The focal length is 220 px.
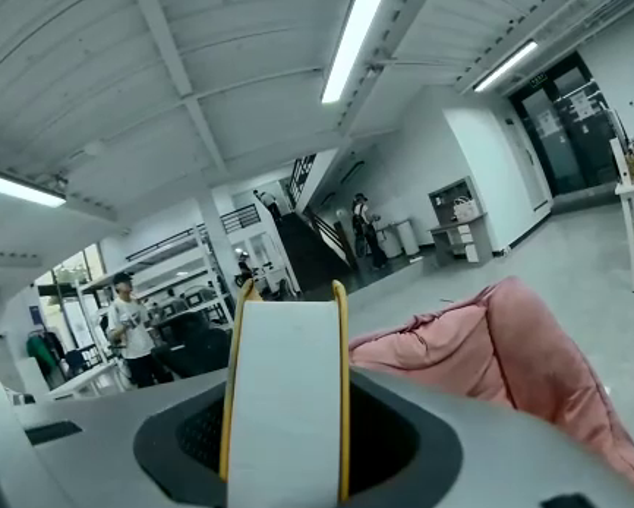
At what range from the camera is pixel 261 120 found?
2.44 metres

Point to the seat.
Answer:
(521, 359)

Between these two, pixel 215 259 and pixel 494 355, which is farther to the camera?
pixel 215 259

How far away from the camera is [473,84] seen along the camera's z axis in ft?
8.60

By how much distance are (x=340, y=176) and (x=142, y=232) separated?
436.3cm

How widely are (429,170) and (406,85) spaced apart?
4.666ft

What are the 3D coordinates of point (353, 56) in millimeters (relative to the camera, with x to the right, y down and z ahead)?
(319, -1586, 1431)

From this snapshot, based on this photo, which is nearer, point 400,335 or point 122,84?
point 400,335

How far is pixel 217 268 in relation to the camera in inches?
112.90

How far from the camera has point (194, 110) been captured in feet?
5.23

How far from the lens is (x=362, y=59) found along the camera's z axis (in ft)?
6.17

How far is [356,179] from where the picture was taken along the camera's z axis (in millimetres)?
5109

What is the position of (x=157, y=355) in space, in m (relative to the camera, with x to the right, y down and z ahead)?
(-0.923, 0.592, 1.031)

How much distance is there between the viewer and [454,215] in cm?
326.7

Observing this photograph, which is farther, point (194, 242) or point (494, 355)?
point (194, 242)

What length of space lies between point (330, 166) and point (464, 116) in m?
2.52

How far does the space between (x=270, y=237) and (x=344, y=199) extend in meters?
2.20

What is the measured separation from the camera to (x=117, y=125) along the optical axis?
4.544 feet
